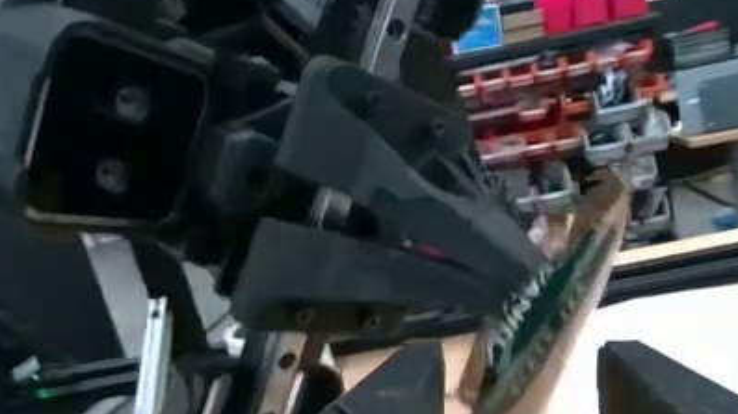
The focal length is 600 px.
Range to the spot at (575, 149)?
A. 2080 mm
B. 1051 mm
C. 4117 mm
A. 2080 mm
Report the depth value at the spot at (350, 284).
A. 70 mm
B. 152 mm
B. 152 mm
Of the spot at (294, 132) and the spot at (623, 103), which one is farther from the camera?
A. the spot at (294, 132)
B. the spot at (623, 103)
B. the spot at (623, 103)
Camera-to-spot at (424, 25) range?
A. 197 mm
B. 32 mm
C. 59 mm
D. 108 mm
A. 197 mm
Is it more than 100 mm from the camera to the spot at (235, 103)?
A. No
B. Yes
B. Yes
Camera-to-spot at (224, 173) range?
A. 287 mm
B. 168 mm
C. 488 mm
B. 168 mm
